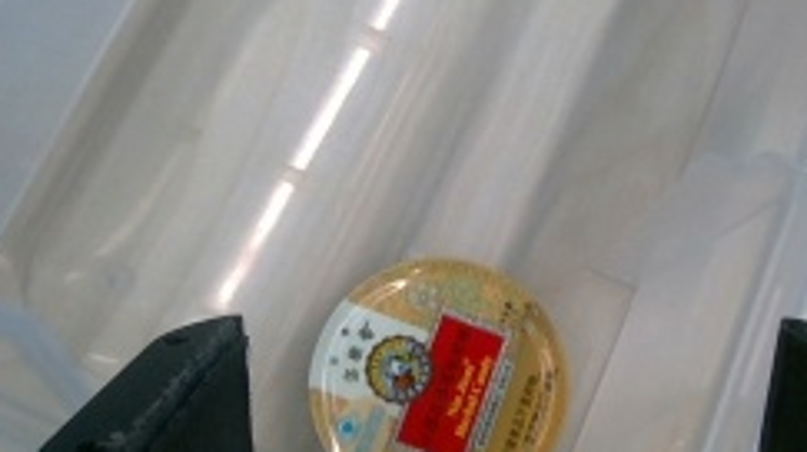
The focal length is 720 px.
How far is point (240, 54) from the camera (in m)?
0.236
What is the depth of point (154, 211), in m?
0.226
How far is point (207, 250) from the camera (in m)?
0.224
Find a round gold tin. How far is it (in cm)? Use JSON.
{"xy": [440, 387], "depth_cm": 19.3}
